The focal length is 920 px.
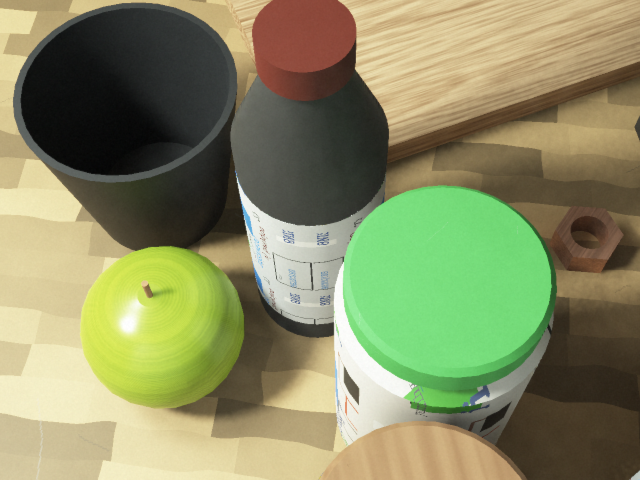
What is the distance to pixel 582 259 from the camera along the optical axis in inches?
15.63

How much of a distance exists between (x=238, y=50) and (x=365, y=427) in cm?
23.2

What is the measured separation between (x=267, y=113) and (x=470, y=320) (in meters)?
0.09

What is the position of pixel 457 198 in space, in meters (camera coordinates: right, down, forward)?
(0.042, -0.013, 0.277)

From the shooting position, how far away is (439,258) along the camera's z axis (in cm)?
26.7

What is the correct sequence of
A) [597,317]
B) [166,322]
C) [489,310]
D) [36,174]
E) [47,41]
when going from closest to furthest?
[489,310] < [166,322] < [47,41] < [597,317] < [36,174]

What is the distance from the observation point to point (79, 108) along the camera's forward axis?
400 millimetres

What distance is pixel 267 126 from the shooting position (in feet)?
0.92

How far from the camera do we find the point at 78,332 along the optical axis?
1.308 feet

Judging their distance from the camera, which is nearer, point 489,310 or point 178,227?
point 489,310

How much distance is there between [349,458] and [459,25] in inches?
10.49

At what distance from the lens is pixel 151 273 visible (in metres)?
0.35

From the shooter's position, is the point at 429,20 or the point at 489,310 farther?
the point at 429,20

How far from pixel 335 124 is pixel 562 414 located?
0.17m

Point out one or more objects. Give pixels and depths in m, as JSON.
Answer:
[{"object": "nut", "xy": [591, 225], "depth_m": 0.411}, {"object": "cup", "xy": [134, 119], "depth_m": 0.425}]

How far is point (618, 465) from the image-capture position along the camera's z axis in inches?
14.42

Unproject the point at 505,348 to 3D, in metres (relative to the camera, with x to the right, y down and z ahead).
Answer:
(0.051, 0.030, 0.254)

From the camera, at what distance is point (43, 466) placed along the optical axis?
371 mm
